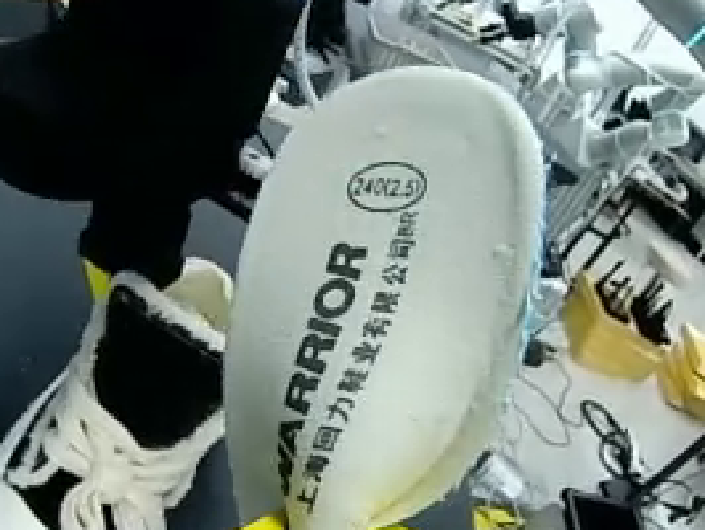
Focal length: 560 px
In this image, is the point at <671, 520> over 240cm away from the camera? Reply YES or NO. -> NO.
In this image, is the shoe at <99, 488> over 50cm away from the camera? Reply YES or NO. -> NO.
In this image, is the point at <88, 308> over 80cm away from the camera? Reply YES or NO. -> NO.
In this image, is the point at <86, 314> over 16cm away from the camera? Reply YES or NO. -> YES.
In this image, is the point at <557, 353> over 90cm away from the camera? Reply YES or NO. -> YES.
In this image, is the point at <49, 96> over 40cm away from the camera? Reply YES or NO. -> NO.
